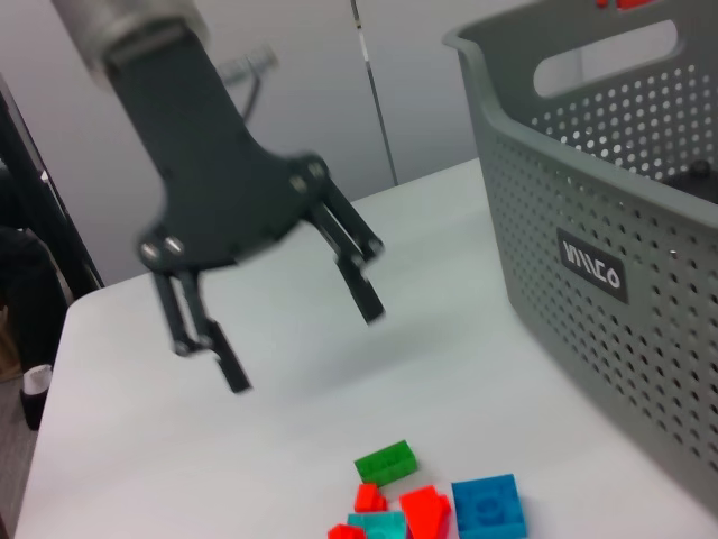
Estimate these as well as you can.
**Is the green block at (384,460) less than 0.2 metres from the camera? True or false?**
False.

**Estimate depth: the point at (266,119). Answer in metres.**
0.786

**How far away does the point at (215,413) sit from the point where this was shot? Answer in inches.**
18.1

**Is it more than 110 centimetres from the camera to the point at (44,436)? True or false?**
False.

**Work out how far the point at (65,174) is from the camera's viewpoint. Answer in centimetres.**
78.7

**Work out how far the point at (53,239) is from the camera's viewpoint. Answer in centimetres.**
99.6

